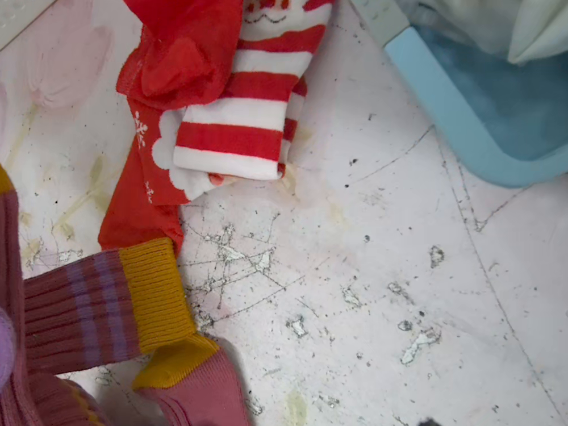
Which one is more in the foreground, the surface at 380,301 or the surface at 554,165?
Answer:
surface at 554,165
Estimate depth: the surface at 495,228. Use mm.
Answer:
213
Give me the depth of the surface at 301,330. Use mm.
Answer:
244
